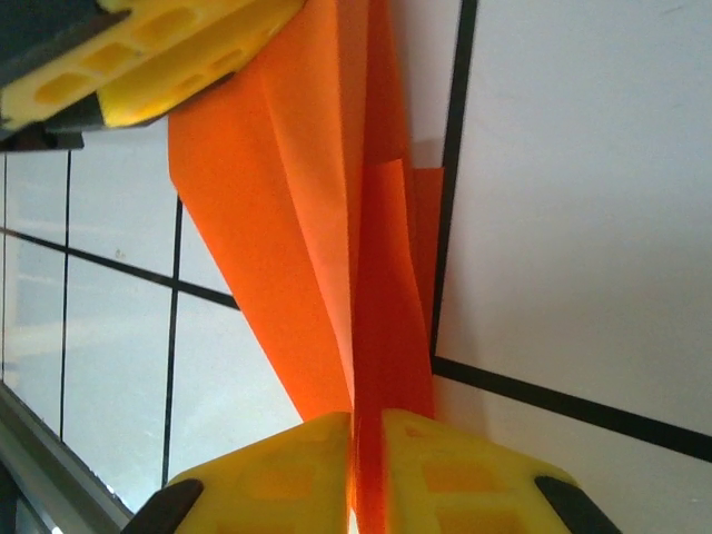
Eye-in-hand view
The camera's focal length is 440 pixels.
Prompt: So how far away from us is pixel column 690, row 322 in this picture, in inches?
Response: 2.6 in

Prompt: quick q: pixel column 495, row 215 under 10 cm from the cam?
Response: yes

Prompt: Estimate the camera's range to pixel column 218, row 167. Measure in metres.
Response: 0.132 m

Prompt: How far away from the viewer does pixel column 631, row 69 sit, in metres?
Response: 0.070 m

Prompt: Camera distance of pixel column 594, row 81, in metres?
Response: 0.074 m

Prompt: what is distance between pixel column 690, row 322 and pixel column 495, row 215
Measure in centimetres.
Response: 3.5 cm

